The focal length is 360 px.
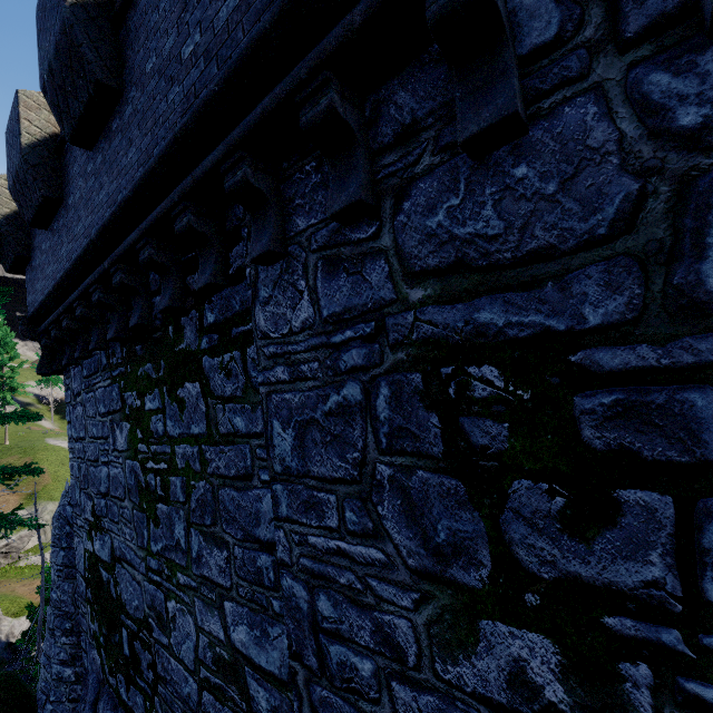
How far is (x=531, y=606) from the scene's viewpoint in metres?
1.94

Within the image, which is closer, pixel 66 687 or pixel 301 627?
pixel 301 627

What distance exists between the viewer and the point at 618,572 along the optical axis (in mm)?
1694

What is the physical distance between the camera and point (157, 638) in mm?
5242

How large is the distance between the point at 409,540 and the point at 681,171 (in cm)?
247

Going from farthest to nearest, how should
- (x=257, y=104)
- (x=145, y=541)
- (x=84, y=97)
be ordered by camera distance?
(x=145, y=541) → (x=84, y=97) → (x=257, y=104)

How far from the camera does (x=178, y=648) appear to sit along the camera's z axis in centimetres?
479

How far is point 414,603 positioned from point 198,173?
3929 mm

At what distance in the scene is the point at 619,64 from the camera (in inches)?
64.8

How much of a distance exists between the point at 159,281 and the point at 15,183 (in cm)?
418

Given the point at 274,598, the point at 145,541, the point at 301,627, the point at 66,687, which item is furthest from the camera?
the point at 66,687

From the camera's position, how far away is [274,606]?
342cm

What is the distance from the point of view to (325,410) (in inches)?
115

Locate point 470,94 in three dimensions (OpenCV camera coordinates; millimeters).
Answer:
(626, -1438, 1954)

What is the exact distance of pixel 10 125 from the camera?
627 cm

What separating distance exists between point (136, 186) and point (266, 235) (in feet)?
6.69

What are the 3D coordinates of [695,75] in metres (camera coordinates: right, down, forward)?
(1.41, -1.17, 1.49)

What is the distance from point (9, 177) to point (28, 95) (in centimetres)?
147

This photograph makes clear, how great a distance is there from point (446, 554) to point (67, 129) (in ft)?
21.7

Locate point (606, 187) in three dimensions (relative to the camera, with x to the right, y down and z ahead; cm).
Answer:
(118, -80, 169)

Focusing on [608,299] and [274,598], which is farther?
[274,598]

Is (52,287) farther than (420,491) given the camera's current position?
Yes

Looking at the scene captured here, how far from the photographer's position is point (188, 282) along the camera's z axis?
4.36 m
